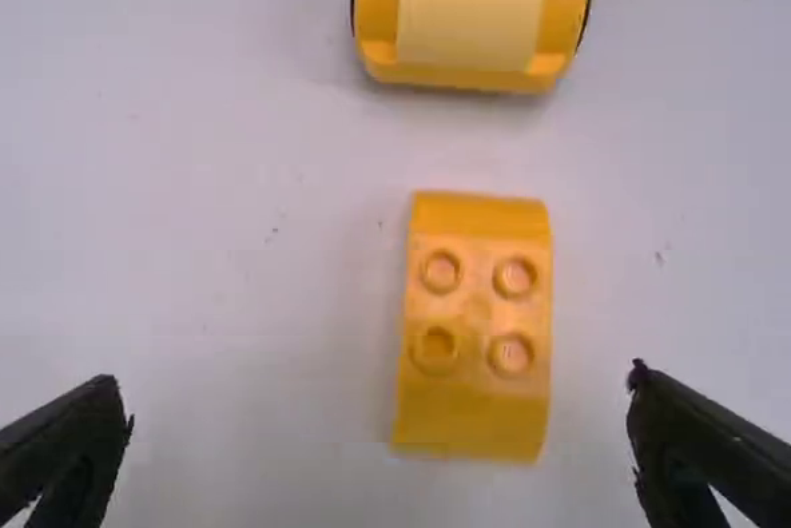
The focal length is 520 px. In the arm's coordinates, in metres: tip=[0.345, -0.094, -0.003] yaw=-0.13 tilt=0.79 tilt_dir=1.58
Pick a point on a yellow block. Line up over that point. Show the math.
Yellow block: at (477, 312)
Where the gripper would land: (388, 399)
Gap right in the image ≈ 0.019 m
Gap up in the image ≈ 0.018 m
Image right, in the arm's axes = (cos(yaw), sin(yaw)) = (cos(-0.13), sin(-0.13)) = (0.992, -0.130)
Image up, in the arm's axes = (-sin(yaw), cos(yaw)) = (0.130, 0.992)
Move = gap right · image right + gap up · image up = 0.019 · (0.992, -0.130) + 0.018 · (0.130, 0.992) = (0.021, 0.015) m
Goal = tip + move = (0.345, -0.094) + (0.021, 0.015) = (0.366, -0.079) m
Distance to move = √(0.021² + 0.015²) = 0.026 m
Lined up before the move (within 0.02 m)? 0.026 ≥ 0.02, so no
